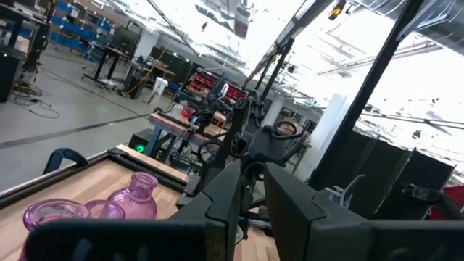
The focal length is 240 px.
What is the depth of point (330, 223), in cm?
5.6
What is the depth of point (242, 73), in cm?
545.0
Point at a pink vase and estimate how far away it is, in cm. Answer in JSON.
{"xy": [133, 198], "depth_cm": 26.1}
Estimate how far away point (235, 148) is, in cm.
48.5
